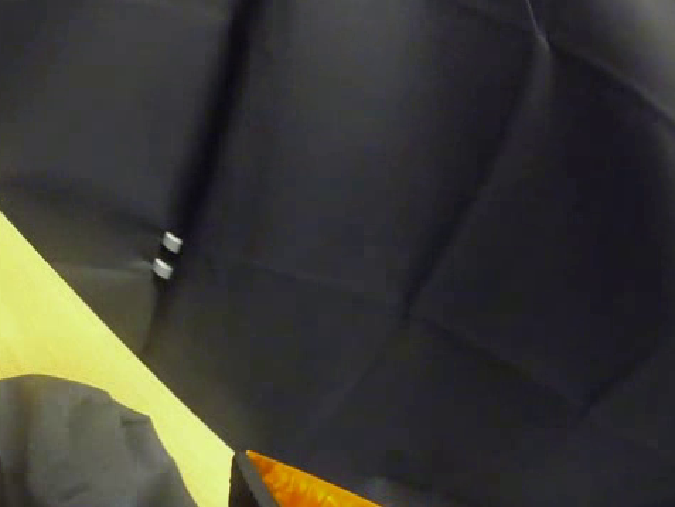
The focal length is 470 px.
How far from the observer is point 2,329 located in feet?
0.690

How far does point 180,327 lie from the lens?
0.592 m

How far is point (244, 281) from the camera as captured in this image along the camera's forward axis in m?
0.537

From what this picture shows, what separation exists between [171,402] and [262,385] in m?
0.395

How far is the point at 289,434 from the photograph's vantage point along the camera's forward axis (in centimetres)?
63.4

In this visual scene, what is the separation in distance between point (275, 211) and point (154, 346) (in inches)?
12.50

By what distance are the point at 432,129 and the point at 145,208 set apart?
0.342 metres

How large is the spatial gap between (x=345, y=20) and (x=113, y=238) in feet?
1.273

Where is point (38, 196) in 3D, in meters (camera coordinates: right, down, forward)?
(-0.296, -0.071, 0.383)

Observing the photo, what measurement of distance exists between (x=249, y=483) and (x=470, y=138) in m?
0.441

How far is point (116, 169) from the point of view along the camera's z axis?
17.10 inches

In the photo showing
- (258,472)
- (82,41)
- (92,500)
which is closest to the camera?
(258,472)

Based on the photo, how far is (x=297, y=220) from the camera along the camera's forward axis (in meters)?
0.499

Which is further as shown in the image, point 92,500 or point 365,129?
point 365,129

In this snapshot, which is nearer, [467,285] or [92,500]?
[92,500]

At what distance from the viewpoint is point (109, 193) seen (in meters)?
0.445

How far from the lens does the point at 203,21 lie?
1.339 ft

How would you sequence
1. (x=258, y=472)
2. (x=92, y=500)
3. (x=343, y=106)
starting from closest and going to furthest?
(x=258, y=472)
(x=92, y=500)
(x=343, y=106)

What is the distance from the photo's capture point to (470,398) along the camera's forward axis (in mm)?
578

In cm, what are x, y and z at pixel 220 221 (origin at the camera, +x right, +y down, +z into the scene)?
(-13.5, -4.2, 51.2)

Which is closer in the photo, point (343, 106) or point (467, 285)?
point (343, 106)

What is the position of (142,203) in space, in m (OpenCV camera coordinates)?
(-0.221, -0.068, 0.483)

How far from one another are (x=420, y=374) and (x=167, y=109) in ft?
1.551
